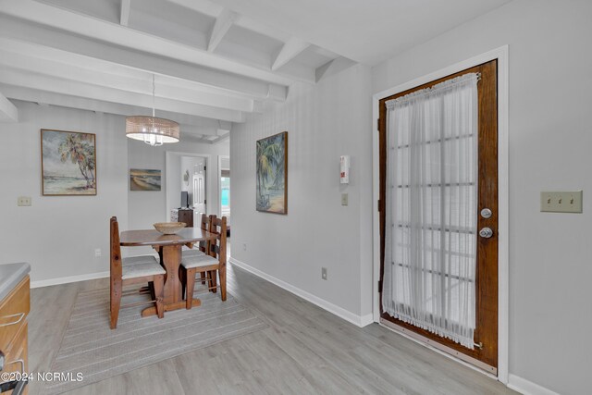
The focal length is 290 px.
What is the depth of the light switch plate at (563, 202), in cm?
160.4
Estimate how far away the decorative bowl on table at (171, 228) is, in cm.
312.9
